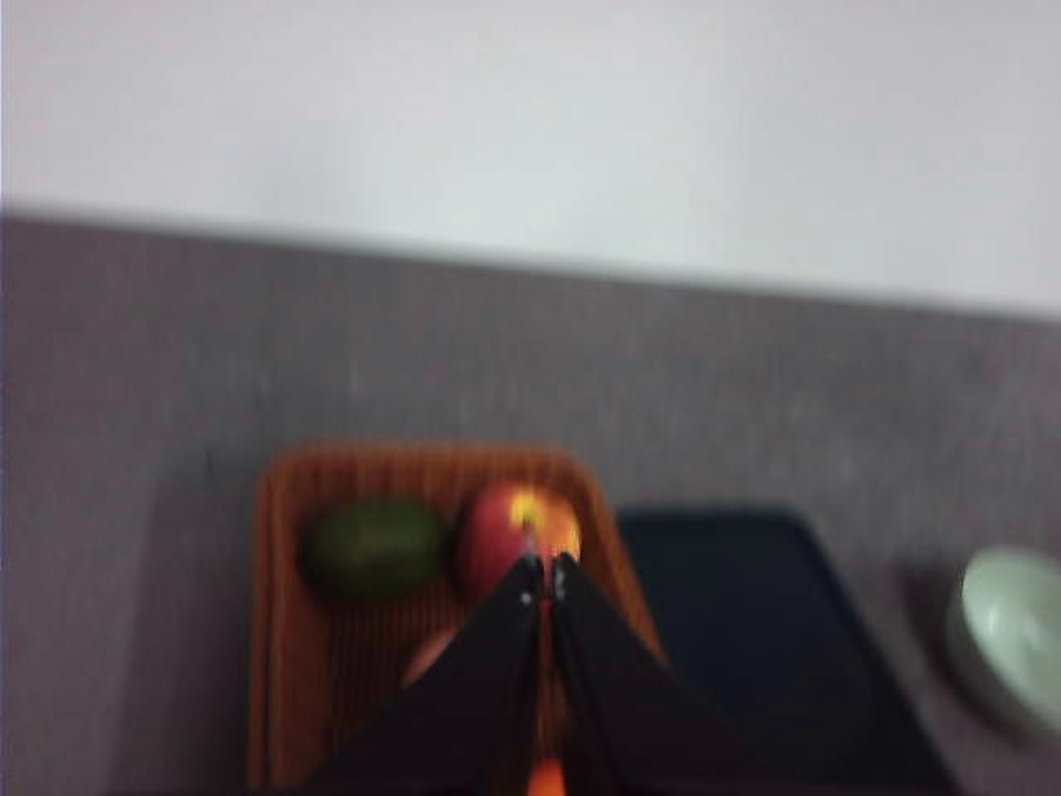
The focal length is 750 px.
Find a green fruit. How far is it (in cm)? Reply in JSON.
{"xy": [373, 551], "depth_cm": 40.8}
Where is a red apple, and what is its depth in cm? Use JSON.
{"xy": [518, 518], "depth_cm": 43.3}
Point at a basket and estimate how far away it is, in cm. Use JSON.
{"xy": [325, 662], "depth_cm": 40.9}
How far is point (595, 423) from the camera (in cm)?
63.9
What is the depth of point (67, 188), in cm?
63.3
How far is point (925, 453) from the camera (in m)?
0.738
